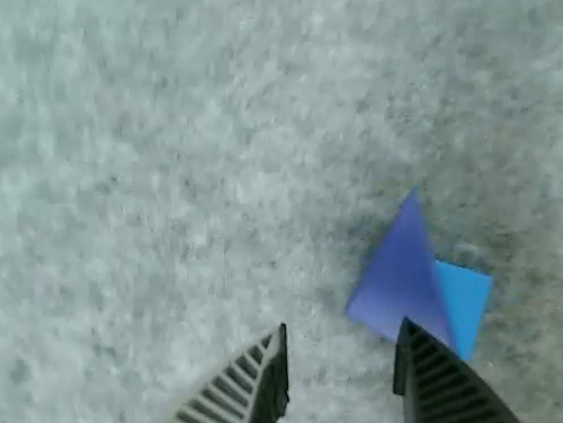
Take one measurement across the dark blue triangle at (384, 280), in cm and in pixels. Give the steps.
Real size ≈ 2.7 cm
Edge pixels: (357, 287), (434, 268)
Size in the image = √((434 − 357)² + (287 − 268)²) = 79 px
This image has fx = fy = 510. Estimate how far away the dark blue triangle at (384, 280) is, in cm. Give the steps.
Depth = focal length × real size ÷ size in the image = 510 × 2.7 ÷ 79 = 17.4 cm
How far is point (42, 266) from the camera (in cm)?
18.0
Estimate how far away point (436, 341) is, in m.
0.120
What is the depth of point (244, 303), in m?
0.183
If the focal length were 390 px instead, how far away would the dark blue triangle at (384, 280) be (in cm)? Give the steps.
Depth = focal length × real size ÷ size in the image = 390 × 2.7 ÷ 79 = 13.3 cm
